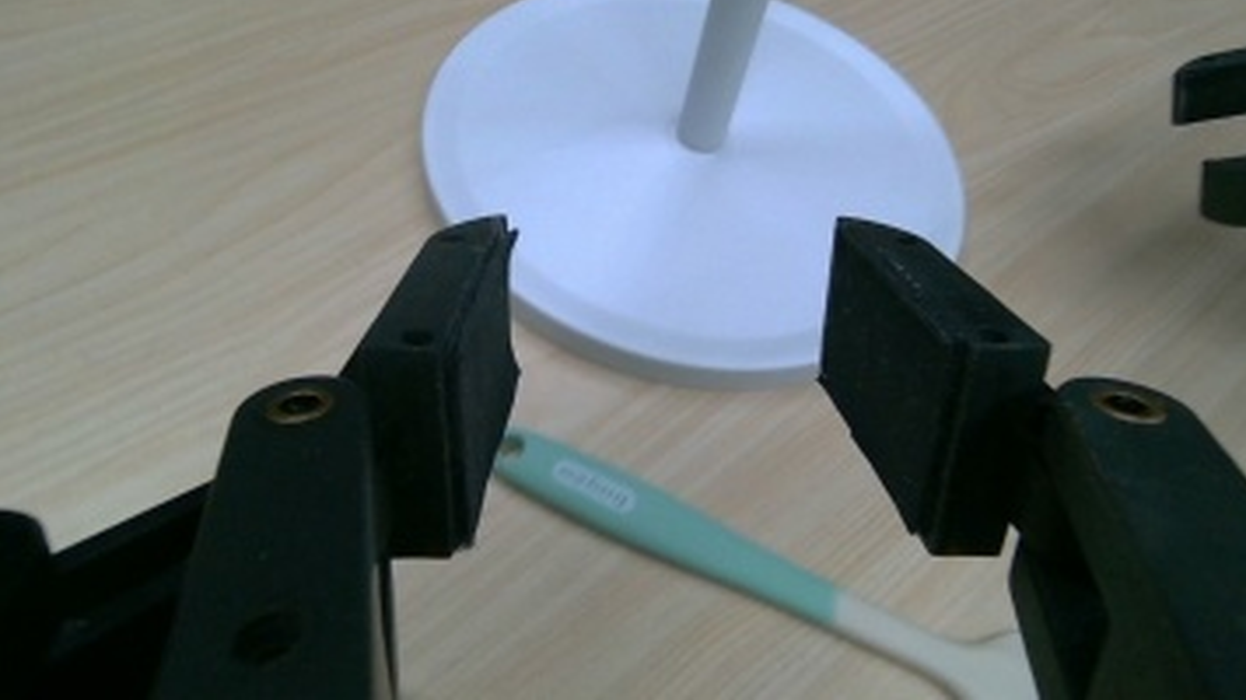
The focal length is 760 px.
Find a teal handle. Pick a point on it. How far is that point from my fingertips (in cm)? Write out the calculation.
Where the fingertips would meet: pixel (690, 294), depth ≈ 11.2 cm
Teal handle: pixel (603, 498), depth ≈ 20.8 cm
Forward = object depth - fingertip depth = 20.8 - 11.2 = 9.6 cm
Right of the fingertips ≈ -1.5 cm
Down from the fingertips ≈ 5.8 cm
Total distance = √(forward² + right² + down²) = √(9.6² + (-1.5)² + 5.8²) = 11.3 cm
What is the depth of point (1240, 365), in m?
0.277
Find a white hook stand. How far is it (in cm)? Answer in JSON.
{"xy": [670, 176], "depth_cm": 28.0}
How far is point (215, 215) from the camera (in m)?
0.257
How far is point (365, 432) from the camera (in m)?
0.071
